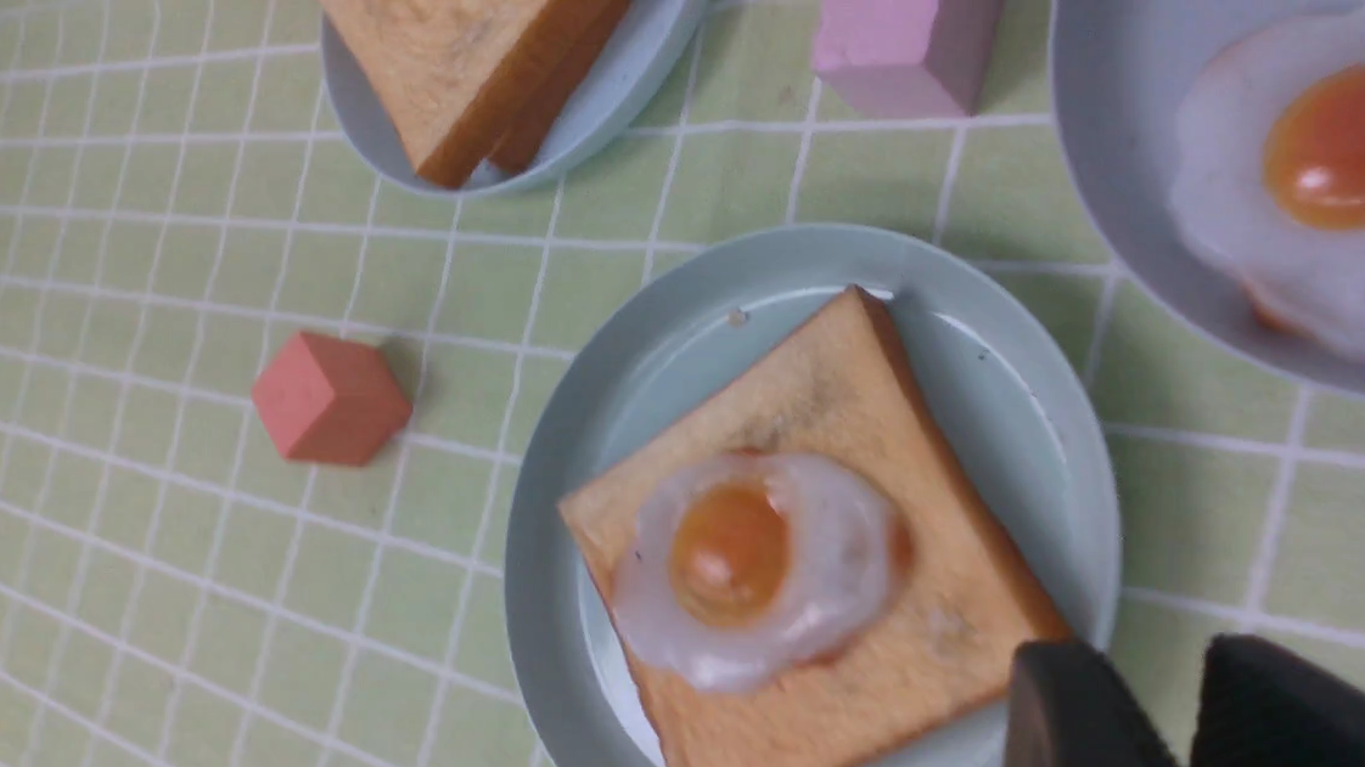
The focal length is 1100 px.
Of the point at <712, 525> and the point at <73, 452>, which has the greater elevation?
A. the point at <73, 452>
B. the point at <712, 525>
B
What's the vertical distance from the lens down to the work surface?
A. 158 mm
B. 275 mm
B
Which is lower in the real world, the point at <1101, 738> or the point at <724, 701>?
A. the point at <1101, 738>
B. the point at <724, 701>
B
